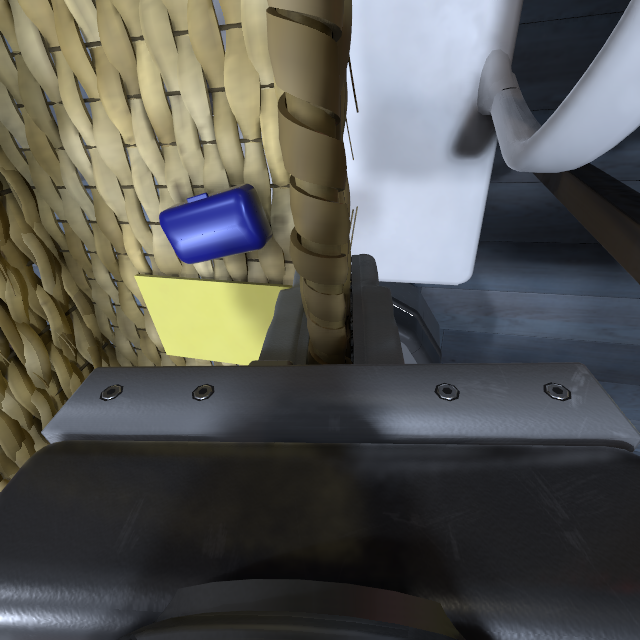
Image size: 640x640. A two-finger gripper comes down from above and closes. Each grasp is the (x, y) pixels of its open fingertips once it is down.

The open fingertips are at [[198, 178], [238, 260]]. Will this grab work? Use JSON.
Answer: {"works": true}

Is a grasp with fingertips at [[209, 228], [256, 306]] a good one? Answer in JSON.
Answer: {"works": false, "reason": "finger_hits_object"}

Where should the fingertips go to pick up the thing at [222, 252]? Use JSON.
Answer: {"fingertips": [[195, 170], [239, 265]]}

